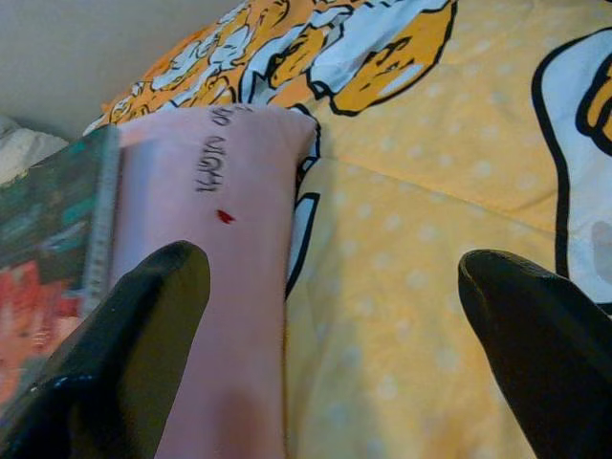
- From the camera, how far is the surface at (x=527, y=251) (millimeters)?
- ~183mm.
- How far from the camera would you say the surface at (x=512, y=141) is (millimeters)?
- ~223mm.
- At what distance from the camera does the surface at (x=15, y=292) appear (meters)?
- ~0.18m.
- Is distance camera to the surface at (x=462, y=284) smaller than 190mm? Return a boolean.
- True
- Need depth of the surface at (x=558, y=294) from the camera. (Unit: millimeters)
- ~73mm.
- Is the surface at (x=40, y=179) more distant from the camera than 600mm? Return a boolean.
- False
